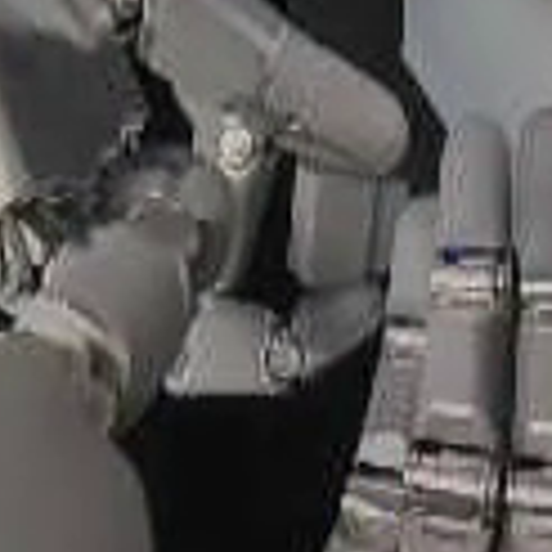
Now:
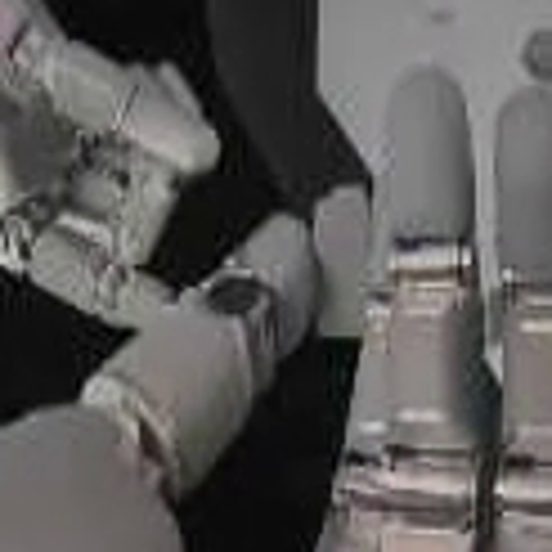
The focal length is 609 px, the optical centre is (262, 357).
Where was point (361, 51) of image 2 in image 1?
[460, 18]
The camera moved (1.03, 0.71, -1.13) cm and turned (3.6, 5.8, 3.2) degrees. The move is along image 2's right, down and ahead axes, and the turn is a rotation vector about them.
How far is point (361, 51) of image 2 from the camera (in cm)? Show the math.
In image 1: (460, 18)
Lens distortion: too large to triangulate
Estimated depth ≈ 33.1 cm
